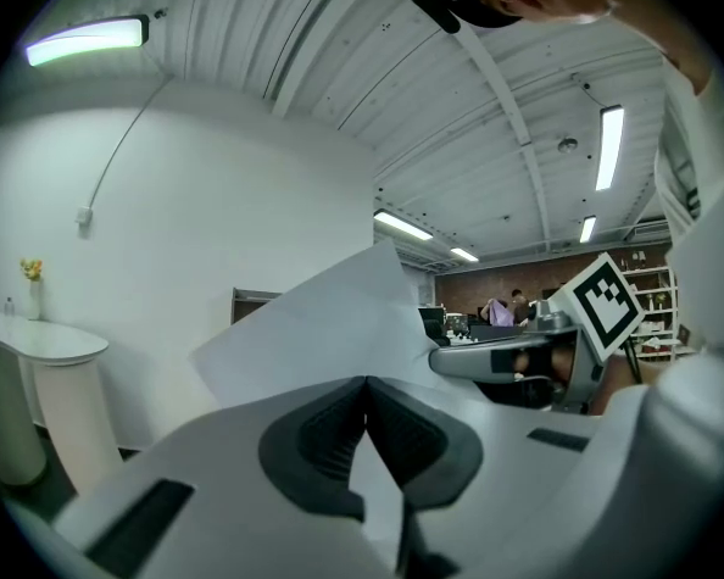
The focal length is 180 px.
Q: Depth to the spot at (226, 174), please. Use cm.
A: 86.4
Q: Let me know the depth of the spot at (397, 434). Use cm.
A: 7.3
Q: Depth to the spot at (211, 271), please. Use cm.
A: 82.6
